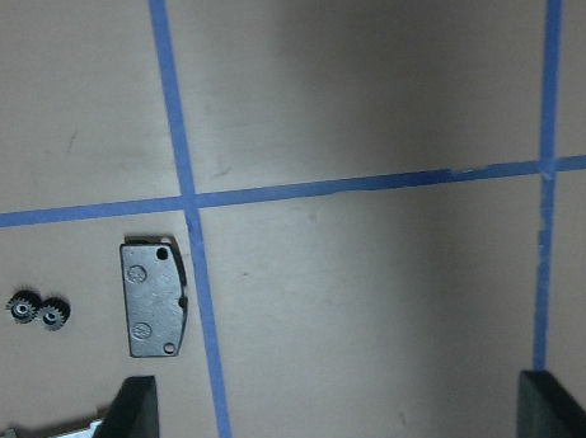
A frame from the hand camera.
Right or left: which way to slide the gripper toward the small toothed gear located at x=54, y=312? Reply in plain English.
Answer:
Horizontally, the small toothed gear located at x=54, y=312 is offset from the gripper to the left.
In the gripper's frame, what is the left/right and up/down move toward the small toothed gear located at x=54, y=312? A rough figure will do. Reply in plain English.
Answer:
In the gripper frame, pointing the fingers straight at the small toothed gear located at x=54, y=312 calls for a shift of 18 centimetres to the left and 7 centimetres down.
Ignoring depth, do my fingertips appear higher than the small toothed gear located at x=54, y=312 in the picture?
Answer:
No.
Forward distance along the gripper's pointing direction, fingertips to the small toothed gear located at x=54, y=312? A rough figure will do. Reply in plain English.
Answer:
Depth-wise, along the approach, the small toothed gear located at x=54, y=312 lies in front of the fingers by 25 centimetres.
